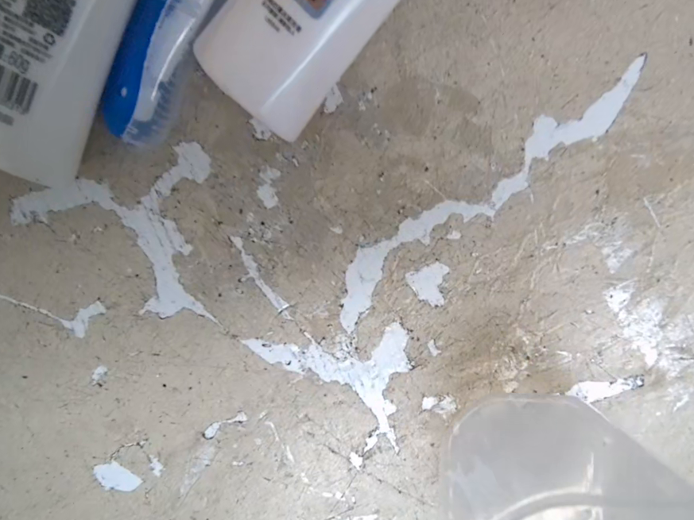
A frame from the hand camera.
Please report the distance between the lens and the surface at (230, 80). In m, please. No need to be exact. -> 0.18 m
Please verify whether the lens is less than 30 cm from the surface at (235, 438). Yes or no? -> yes
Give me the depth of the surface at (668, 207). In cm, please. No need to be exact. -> 19 cm
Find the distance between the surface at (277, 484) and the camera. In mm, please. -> 216 mm
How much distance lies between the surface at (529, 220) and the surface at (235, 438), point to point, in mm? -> 138 mm
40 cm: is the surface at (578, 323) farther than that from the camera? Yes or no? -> no
